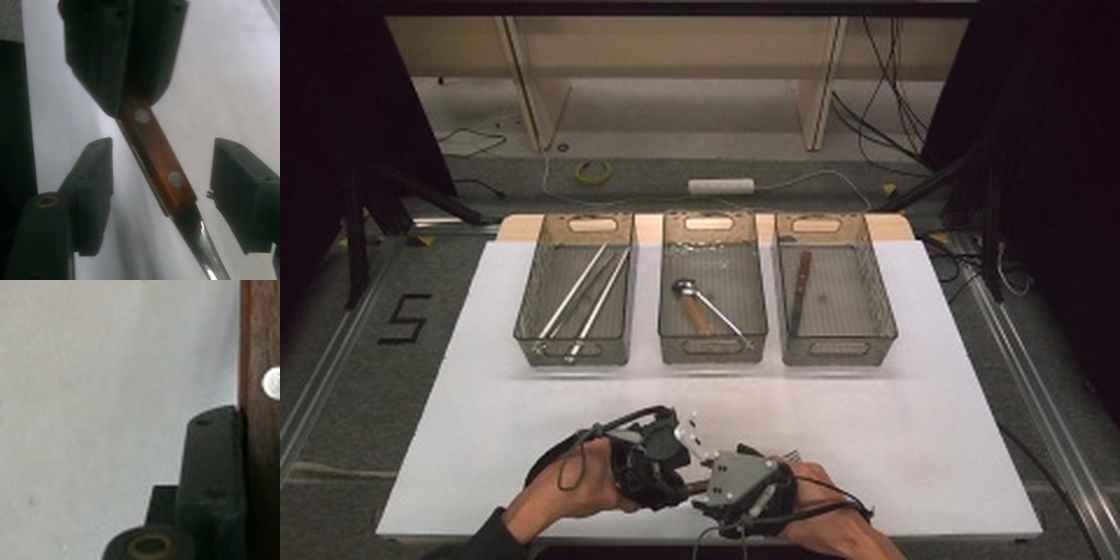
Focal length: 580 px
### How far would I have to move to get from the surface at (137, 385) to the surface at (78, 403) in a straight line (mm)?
Approximately 16 mm.

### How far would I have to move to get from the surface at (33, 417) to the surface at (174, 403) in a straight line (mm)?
Approximately 36 mm.

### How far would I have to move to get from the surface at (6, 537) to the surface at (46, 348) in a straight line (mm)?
Approximately 49 mm.

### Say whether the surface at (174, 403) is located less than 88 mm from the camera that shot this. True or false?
false

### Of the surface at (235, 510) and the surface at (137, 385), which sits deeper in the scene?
The surface at (137, 385), I'd say.

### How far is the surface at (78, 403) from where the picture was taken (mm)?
Roughly 153 mm.

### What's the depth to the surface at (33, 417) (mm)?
Roughly 154 mm from the viewpoint.

